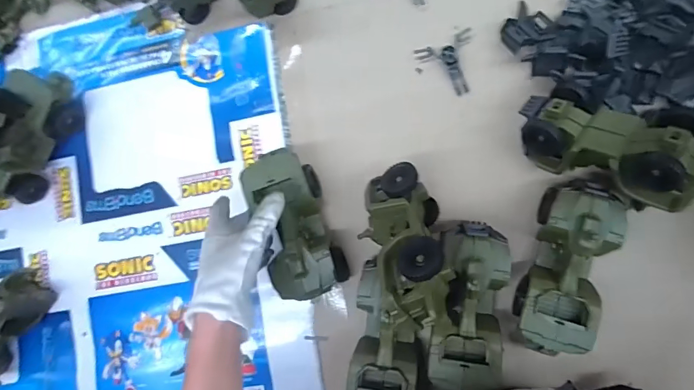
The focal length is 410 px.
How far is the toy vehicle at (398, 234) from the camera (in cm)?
44.0
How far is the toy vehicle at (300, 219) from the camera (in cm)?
50.8
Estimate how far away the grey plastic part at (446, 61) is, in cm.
52.7
